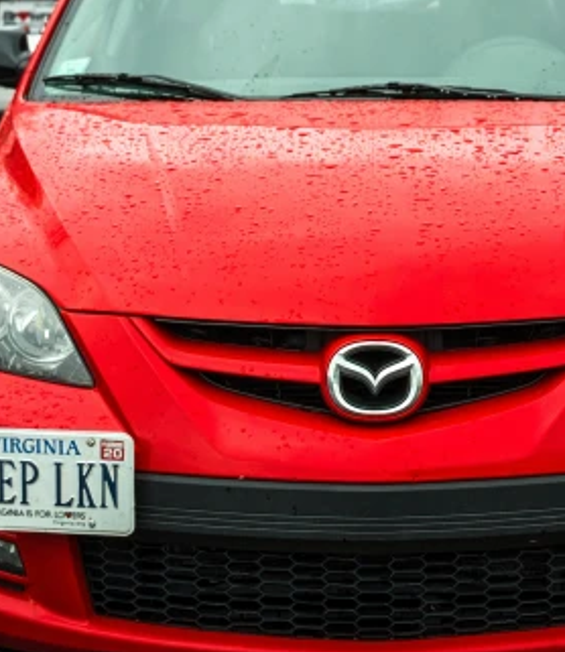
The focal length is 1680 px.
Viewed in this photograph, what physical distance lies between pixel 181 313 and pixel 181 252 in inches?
6.1

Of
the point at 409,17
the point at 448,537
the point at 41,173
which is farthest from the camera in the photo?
the point at 409,17

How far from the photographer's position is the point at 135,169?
314cm

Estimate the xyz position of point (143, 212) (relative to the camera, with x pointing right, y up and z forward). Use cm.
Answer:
(-24, 20, 294)

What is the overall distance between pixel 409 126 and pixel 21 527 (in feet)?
3.88

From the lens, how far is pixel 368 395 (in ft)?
8.52

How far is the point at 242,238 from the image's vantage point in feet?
9.24

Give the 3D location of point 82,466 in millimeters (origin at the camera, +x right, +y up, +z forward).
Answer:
(-306, -214, 2609)

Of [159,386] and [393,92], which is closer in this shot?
[159,386]

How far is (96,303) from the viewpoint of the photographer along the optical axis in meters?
2.73

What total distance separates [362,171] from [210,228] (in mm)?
358

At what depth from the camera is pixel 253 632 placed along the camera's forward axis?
267cm

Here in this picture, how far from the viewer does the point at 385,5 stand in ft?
12.9

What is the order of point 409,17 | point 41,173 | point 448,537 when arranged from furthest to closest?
point 409,17 → point 41,173 → point 448,537

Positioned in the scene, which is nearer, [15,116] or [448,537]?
[448,537]

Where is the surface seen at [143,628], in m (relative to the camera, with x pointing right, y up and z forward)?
(-0.22, -0.48, 2.70)

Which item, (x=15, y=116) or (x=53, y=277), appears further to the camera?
(x=15, y=116)

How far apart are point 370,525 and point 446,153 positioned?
3.00ft

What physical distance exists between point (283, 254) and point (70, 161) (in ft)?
2.12

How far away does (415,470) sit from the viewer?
253 centimetres

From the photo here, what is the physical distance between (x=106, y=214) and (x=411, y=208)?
21.0 inches

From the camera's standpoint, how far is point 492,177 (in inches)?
120

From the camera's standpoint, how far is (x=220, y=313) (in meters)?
2.66
